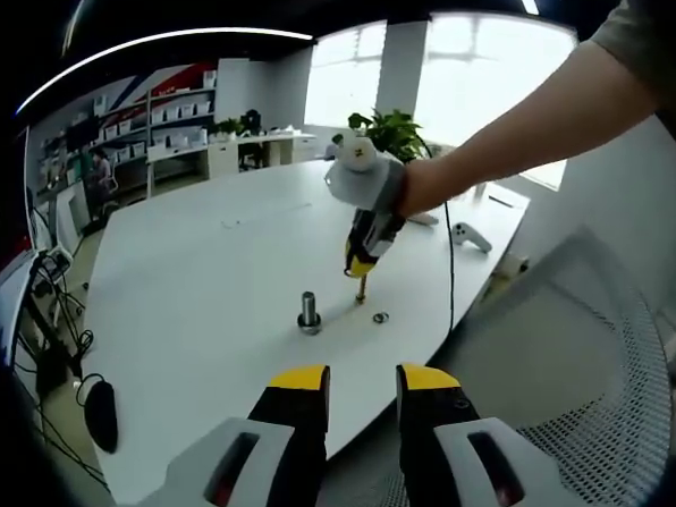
| the stud near (311,310) z distance from camera (meters) | 0.328 |
| the surface at (318,95) z distance from camera (meters) | 3.689 |
| the surface at (456,219) z distance from camera (meters) | 0.791 |
| the surface at (264,202) z distance from camera (meters) | 0.793 |
| the surface at (307,85) z distance from camera (meters) | 3.781 |
| the surface at (234,158) z distance from camera (meters) | 2.767 |
| the surface at (227,238) distance to camera (meters) | 0.572 |
| real distance the stud near (311,310) to the surface at (456,219) (meters) | 0.687 |
